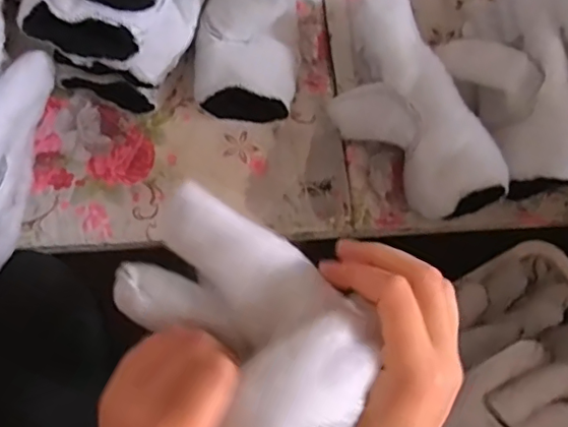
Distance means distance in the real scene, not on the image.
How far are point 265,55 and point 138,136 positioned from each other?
0.510 ft

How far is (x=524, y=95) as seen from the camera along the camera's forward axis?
0.56 m

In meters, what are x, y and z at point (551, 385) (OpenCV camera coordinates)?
(0.240, 0.155, 0.544)

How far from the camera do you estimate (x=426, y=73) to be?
0.54 metres

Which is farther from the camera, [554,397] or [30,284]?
[30,284]

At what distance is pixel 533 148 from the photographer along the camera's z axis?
0.55m

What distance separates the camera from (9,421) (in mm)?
695

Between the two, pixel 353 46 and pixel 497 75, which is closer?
pixel 497 75

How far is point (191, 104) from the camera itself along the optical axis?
0.60 metres

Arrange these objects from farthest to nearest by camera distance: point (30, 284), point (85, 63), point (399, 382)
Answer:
point (30, 284)
point (85, 63)
point (399, 382)

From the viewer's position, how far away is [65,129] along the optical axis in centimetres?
58.4

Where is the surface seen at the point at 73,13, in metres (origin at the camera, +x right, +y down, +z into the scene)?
(-0.172, -0.163, 0.456)

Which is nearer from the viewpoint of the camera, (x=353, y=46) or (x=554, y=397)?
(x=554, y=397)

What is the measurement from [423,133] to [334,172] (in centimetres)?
10.5

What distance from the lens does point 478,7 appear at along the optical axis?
65.1 cm

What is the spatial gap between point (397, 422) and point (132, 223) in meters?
0.37

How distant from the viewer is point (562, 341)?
64.8 cm

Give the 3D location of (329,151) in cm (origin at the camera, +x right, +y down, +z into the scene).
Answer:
(4.7, -6.5, 60.9)

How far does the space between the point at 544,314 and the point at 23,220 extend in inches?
21.16

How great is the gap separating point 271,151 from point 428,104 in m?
0.16

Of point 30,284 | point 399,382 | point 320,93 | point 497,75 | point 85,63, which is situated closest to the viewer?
point 399,382

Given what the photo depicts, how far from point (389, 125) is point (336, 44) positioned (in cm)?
14.6

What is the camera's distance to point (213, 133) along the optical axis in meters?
0.60
